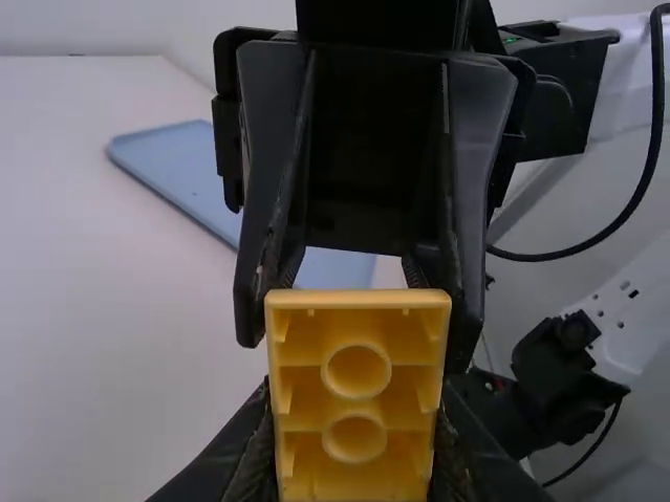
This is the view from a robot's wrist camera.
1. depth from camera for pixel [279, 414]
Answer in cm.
7.2 centimetres
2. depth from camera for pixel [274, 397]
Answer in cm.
7.3 centimetres
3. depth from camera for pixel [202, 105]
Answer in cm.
78.6 centimetres
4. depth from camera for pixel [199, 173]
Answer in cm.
58.4 centimetres
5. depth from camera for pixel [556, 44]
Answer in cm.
19.5 centimetres
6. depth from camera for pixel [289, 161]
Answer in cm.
8.6 centimetres
